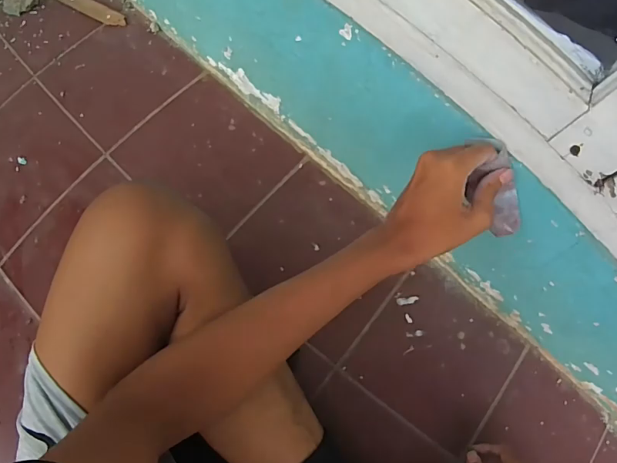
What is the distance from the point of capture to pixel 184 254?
364 mm

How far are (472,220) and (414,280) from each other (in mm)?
226

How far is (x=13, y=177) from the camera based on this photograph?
547mm

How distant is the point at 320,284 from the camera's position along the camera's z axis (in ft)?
1.240

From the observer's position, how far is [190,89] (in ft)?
2.089

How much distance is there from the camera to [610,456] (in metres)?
0.548

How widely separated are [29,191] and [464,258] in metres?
0.573

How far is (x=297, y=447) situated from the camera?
15.09 inches

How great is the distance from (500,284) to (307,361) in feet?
0.836

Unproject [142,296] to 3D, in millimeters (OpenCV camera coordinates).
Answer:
(-129, 46, 345)

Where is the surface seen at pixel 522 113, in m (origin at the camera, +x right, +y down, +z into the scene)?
(0.171, -0.101, 0.353)

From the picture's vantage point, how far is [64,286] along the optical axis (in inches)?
13.26

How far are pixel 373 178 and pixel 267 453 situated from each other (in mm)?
342

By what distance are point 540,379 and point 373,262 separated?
36.8cm

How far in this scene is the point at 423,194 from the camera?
1.260 ft

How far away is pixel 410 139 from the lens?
468 mm

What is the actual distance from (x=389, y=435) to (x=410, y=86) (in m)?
0.391

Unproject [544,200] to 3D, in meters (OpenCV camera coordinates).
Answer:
(0.216, -0.032, 0.399)
